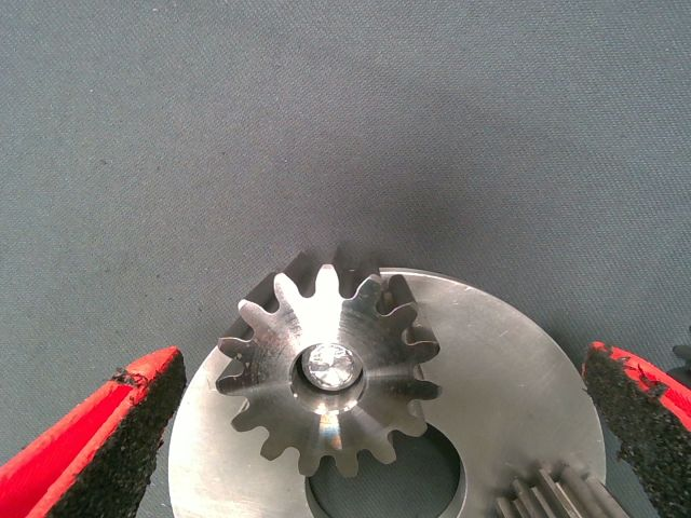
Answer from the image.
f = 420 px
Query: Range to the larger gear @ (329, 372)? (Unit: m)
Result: The larger gear @ (329, 372) sits about 0.096 m away.
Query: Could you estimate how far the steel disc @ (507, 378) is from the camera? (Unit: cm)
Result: About 11.9 cm.
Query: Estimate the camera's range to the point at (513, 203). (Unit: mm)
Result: 128 mm, roughly.
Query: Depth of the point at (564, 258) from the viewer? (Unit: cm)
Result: Depth: 13.1 cm.
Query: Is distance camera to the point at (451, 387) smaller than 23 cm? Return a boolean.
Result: true
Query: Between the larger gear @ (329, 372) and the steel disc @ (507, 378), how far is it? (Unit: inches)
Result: roughly 2.2 in
